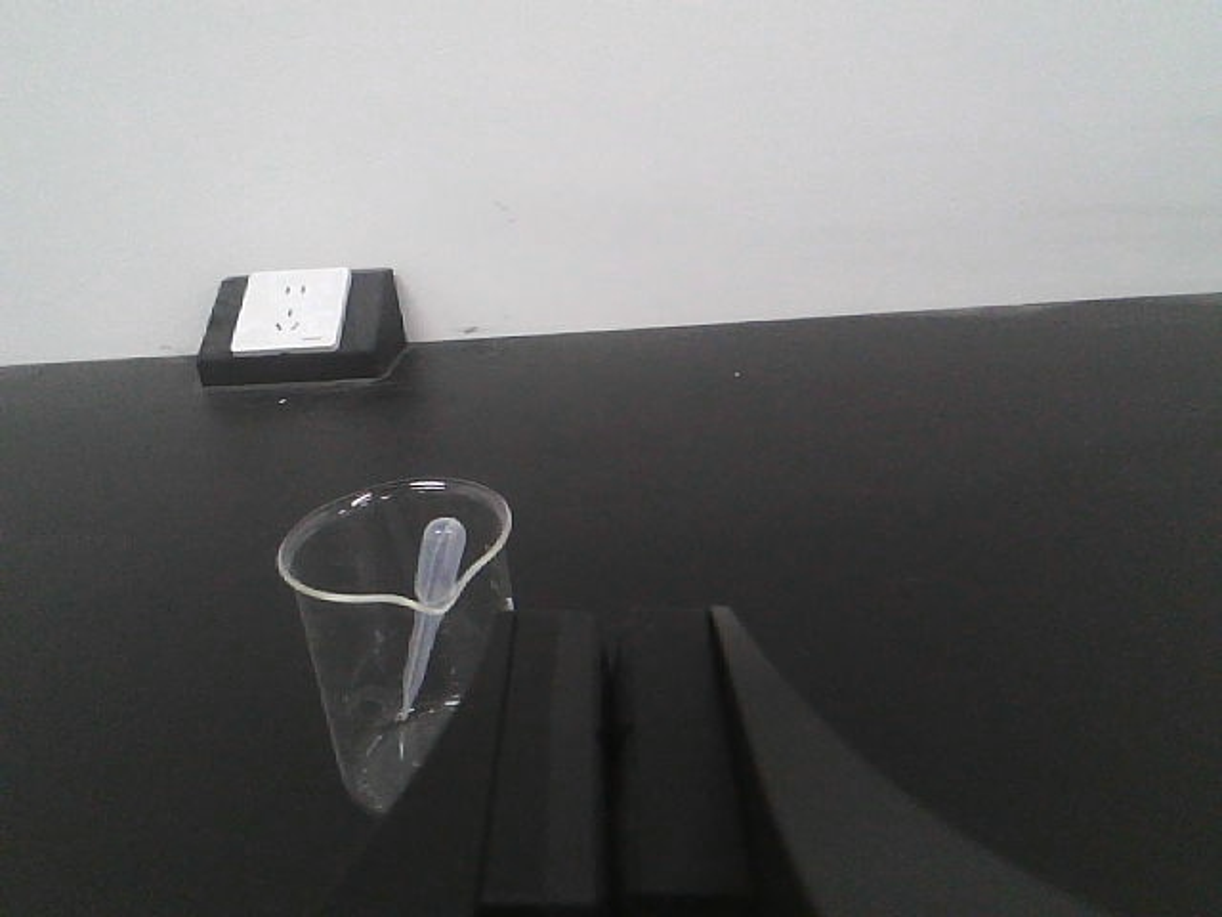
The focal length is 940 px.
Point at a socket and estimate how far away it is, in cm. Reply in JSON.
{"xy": [294, 323], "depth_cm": 76.9}
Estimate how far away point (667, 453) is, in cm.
58.2
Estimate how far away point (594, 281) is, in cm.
81.3
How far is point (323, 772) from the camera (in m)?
0.350
